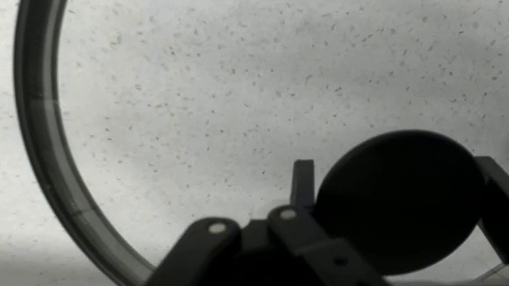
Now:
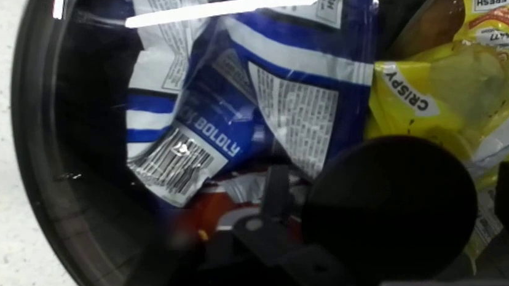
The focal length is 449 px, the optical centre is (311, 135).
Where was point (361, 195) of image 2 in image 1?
moved
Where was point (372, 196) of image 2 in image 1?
moved
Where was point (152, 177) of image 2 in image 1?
out of view
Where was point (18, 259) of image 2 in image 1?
out of view
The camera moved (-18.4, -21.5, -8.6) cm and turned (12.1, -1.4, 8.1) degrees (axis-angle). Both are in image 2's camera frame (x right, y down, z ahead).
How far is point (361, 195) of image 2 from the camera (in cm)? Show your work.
Match in image 1: it moved, so can't triangulate
Estimated depth ≈ 14.5 cm
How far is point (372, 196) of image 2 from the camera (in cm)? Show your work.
Match in image 1: it moved, so can't triangulate
Estimated depth ≈ 14.5 cm
